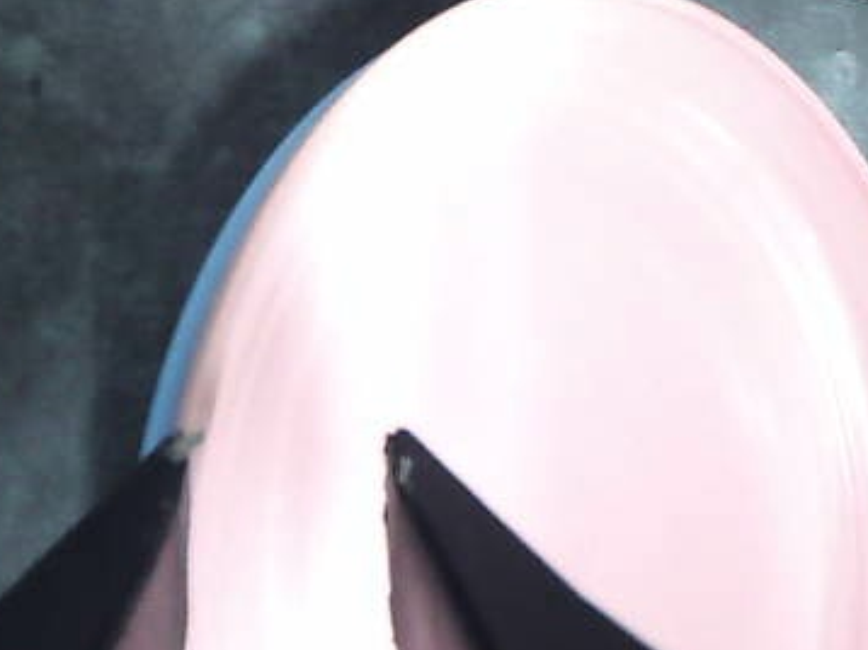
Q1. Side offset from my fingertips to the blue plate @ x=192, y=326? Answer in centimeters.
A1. left by 1.4 cm

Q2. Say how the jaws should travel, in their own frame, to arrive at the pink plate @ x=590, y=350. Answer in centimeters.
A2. right by 5.8 cm, then down by 3.3 cm, then forward by 9.0 cm

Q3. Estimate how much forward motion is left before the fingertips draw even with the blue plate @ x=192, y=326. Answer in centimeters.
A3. 2.2 cm

